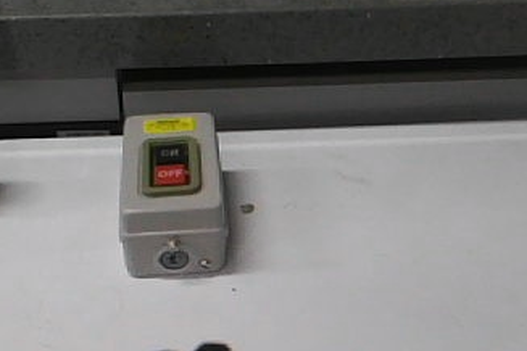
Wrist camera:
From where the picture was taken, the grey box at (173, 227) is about 42.4 cm away.
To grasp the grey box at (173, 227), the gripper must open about 5.6 cm.
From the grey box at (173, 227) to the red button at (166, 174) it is 3.2 cm.
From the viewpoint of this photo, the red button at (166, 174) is 43.8 cm away.
